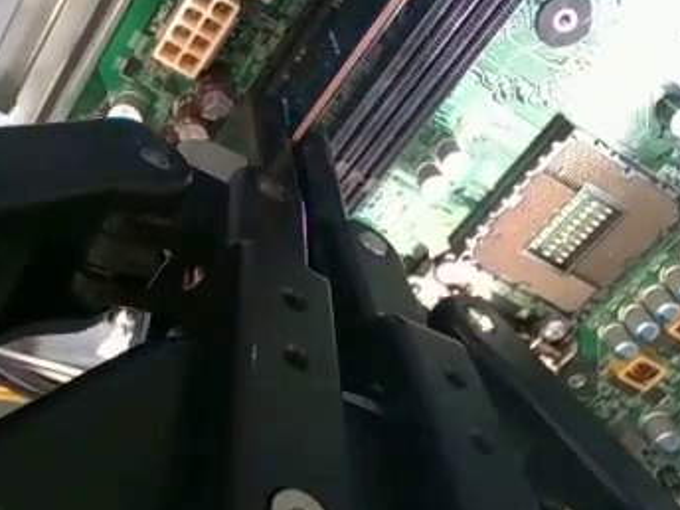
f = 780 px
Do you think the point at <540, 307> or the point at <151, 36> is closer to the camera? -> point at <151, 36>
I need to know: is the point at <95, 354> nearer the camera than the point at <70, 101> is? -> Nope.
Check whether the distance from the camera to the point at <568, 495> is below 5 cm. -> Nope.
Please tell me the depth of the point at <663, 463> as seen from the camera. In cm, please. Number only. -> 25.2
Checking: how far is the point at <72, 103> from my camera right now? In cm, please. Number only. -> 16.5
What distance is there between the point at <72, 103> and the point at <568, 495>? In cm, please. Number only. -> 12.4
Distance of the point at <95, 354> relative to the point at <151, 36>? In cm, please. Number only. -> 10.0
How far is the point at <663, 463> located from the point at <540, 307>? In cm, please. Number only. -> 7.8
